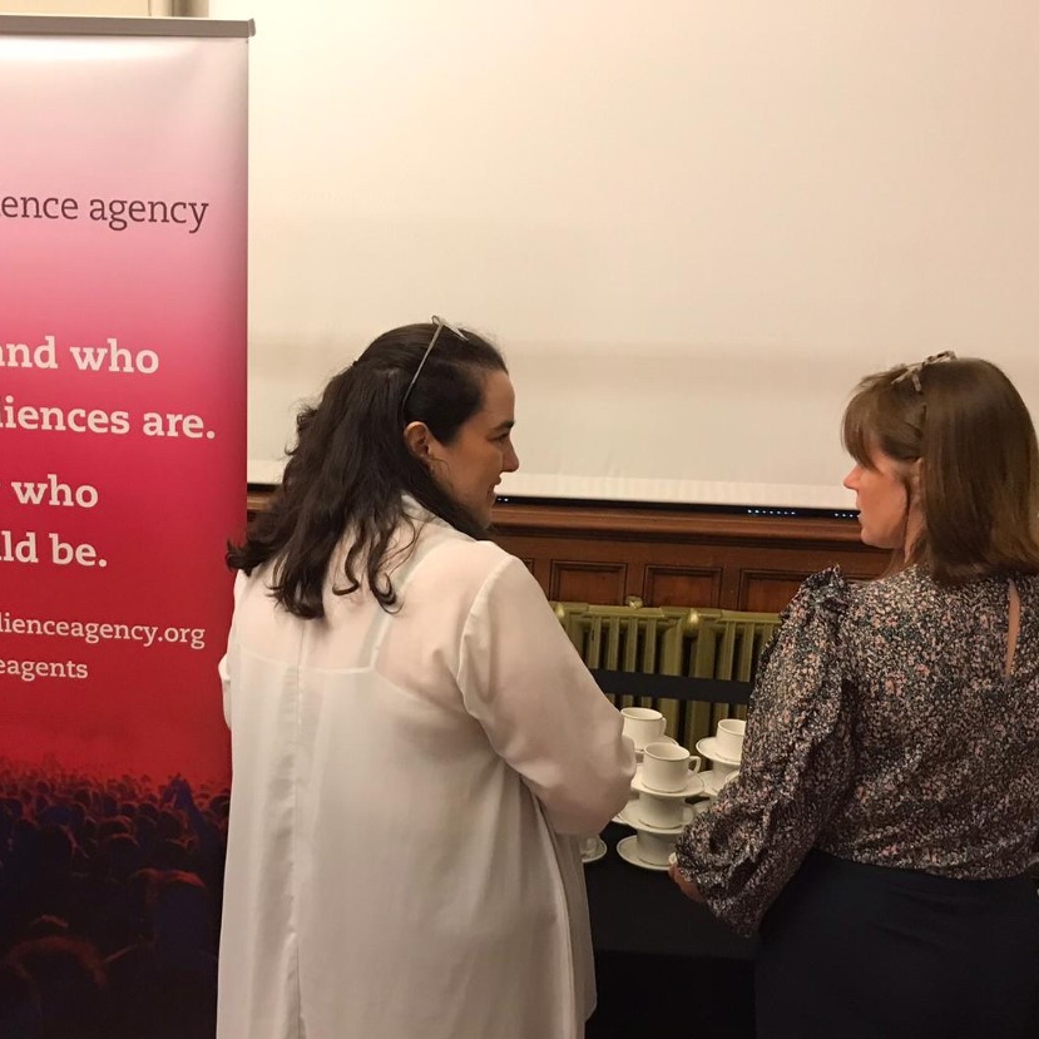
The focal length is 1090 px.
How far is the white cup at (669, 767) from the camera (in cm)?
181.5
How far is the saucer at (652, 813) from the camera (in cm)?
182.2
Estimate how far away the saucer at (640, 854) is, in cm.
180.8
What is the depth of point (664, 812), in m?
1.815
